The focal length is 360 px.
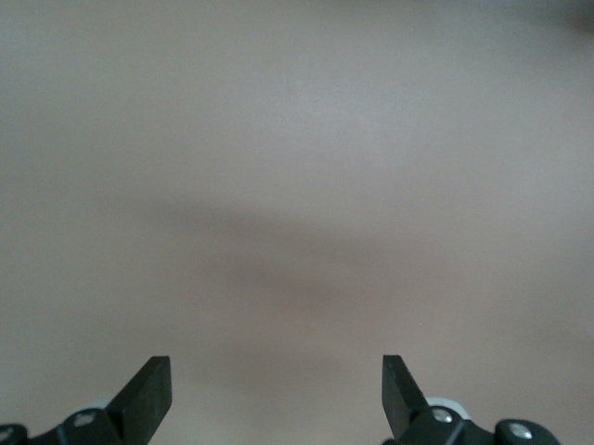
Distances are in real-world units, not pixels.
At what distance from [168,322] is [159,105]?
0.341 metres

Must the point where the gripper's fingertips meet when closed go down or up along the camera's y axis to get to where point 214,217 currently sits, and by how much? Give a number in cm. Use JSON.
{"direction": "up", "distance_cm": 7.6}

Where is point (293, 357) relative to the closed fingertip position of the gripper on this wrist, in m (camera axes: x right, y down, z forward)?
(0.000, 0.155, 0.431)

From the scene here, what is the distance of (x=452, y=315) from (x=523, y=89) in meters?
0.356

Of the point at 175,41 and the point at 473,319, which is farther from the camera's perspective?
the point at 473,319

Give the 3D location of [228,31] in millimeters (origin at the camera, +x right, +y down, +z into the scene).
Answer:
(-101, -278, 507)

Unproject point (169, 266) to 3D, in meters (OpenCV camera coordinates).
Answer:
(-0.207, 0.064, 0.570)

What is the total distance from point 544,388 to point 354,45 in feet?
2.072

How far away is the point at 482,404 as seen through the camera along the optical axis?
0.603 m

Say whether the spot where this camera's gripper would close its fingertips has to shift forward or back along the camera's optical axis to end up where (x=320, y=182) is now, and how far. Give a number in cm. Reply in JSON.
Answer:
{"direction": "forward", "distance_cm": 37.8}

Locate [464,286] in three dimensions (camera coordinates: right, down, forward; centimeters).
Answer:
(26.1, 9.6, 56.8)

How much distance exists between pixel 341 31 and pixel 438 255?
362 mm

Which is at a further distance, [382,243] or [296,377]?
[296,377]

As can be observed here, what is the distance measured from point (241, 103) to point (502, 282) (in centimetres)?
48.9

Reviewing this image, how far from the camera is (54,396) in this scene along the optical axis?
0.614 m

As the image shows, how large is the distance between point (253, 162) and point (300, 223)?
0.116m

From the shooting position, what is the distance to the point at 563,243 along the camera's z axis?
554 mm

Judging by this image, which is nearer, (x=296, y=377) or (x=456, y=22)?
(x=456, y=22)

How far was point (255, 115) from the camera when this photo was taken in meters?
0.527

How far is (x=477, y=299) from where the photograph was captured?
0.572 m

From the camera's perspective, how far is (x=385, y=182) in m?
0.541

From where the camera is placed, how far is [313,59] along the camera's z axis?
0.512 metres

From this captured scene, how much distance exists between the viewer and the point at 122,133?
1.753 ft

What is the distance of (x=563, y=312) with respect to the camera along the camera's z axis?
1.884 feet

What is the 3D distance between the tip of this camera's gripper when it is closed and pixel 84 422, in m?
0.080
